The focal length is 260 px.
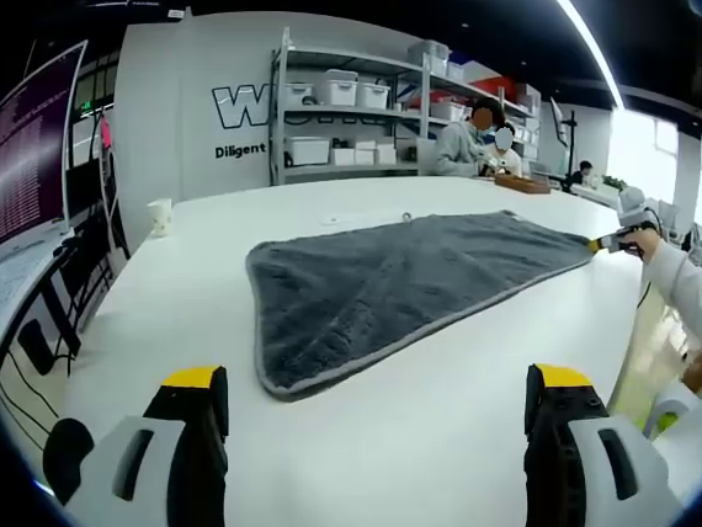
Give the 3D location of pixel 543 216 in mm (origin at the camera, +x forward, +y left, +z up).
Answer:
(707, -660, 160)

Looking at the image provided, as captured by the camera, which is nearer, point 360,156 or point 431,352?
point 431,352

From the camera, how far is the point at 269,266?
14.31 inches

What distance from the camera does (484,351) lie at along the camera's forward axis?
0.721 feet

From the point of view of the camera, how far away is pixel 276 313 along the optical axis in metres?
0.273

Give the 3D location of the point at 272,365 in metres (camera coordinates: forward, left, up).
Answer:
(0.201, 0.067, -0.085)

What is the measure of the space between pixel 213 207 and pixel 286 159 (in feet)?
5.614

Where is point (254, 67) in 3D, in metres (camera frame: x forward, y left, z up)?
(1.963, 1.042, 1.972)

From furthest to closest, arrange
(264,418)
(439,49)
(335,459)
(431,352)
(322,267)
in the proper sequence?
(439,49), (322,267), (431,352), (264,418), (335,459)

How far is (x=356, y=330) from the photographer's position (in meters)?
0.245

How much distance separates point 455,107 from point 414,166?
1.045 m

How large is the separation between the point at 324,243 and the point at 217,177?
2411mm

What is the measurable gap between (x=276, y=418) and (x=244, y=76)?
2871mm

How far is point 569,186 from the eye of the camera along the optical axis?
1590mm

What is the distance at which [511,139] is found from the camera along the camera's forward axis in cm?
197.7

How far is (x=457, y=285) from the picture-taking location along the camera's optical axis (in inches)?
12.70

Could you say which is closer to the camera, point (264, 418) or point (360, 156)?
point (264, 418)

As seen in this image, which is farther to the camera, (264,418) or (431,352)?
(431,352)

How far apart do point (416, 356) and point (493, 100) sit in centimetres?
185.3

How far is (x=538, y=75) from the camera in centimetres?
298.0

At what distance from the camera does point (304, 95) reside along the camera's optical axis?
6.243 feet

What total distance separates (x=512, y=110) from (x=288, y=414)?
4819mm

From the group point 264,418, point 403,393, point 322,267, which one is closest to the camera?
point 264,418
